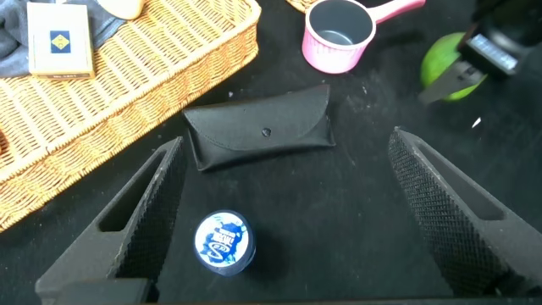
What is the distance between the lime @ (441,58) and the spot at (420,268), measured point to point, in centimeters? Approximately 22.5cm
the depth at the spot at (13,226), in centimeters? Approximately 28.4cm
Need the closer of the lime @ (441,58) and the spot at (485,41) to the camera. The spot at (485,41)
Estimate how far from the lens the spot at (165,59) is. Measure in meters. Approximately 0.362m
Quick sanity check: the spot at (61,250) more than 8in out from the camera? Yes
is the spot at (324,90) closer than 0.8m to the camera Yes
